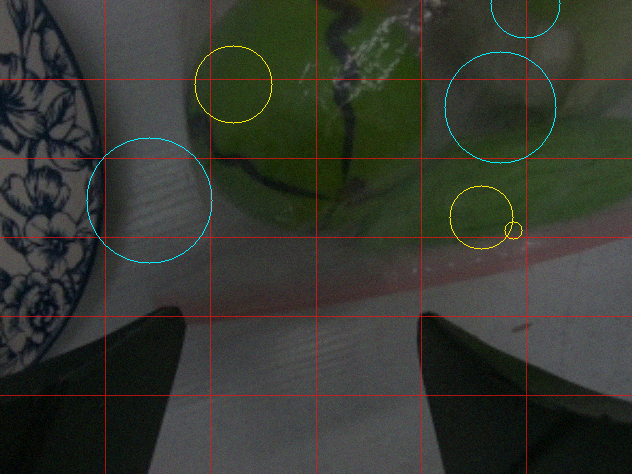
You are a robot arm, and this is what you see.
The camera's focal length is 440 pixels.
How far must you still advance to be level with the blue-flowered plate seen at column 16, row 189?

5.1 cm.

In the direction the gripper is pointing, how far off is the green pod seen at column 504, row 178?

5.4 cm.

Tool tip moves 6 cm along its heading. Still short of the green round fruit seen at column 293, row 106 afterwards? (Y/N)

N.

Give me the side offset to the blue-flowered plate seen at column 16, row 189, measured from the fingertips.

Left by 11.4 cm.

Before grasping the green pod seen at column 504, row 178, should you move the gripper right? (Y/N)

Y.

